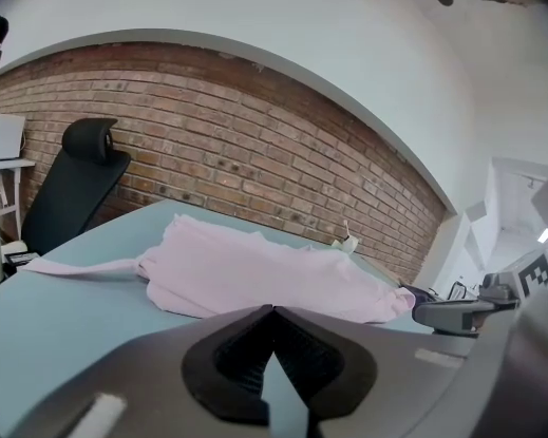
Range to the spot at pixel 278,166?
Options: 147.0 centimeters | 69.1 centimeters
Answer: 69.1 centimeters
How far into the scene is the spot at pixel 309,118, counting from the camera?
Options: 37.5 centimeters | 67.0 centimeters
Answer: 67.0 centimeters
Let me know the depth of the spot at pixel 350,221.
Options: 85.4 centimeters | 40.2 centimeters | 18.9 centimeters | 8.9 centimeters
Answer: 85.4 centimeters
